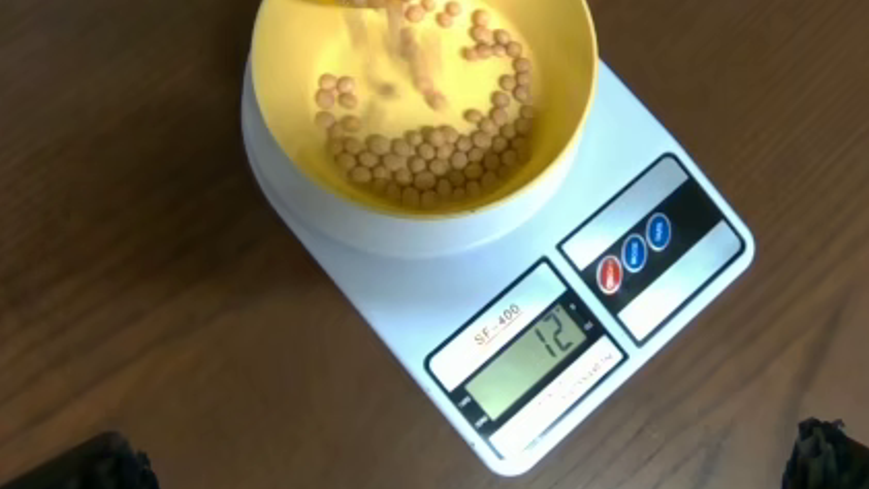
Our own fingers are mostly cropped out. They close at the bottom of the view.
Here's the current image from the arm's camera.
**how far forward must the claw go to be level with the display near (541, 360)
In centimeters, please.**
15.4 centimeters from the fingertips.

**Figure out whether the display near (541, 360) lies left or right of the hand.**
Right!

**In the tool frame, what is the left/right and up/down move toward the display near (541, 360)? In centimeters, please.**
It's 2.9 centimeters to the right and 9.4 centimeters down.

